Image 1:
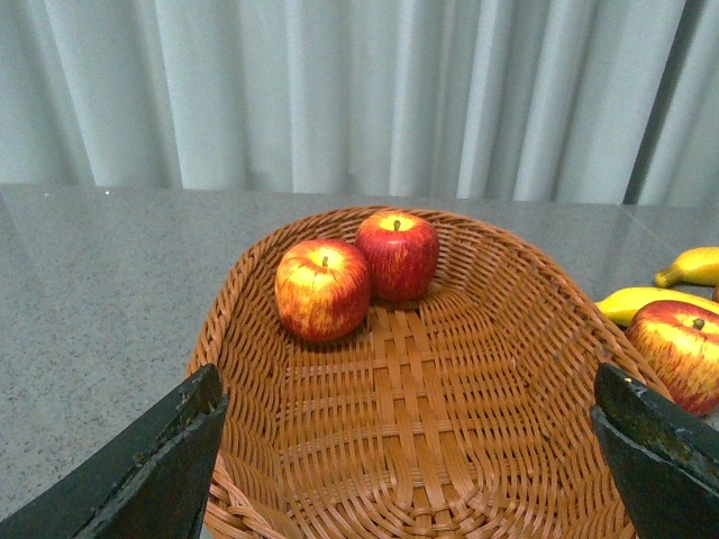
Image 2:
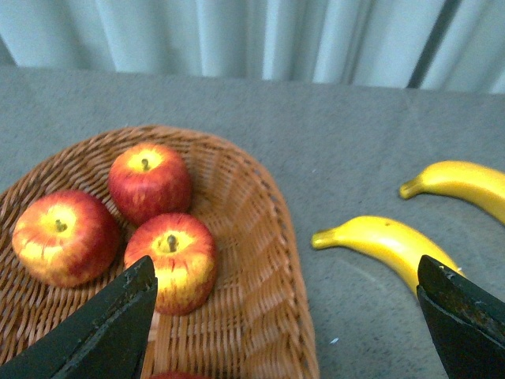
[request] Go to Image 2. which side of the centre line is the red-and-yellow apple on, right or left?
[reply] left
